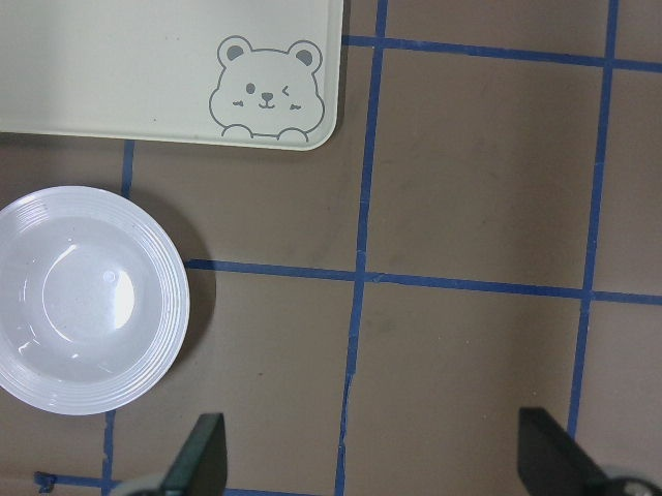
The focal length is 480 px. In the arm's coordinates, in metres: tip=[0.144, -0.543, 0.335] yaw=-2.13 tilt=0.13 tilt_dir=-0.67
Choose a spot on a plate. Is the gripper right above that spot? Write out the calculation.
Plate: at (95, 284)
Going straight down, the gripper lands at: (341, 310)
Offset right in the picture ~ -0.249 m
Offset up in the picture ~ 0.034 m
Picture right, in the arm's axes = (cos(yaw), sin(yaw)) = (cos(-2.13), sin(-2.13)) = (-0.531, -0.848)
Picture up, in the arm's axes = (-sin(yaw), cos(yaw)) = (0.848, -0.531)
Move = offset right * picture right + offset up * picture up = -0.249 * (-0.531, -0.848) + 0.034 * (0.848, -0.531) = (0.161, 0.193) m
Target = tip + move = (0.144, -0.543) + (0.161, 0.193) = (0.305, -0.350) m
Distance to move = sqrt(0.161**2 + 0.193**2) = 0.251 m
Lined up (within 0.02 m)? 0.251 >= 0.02, so no
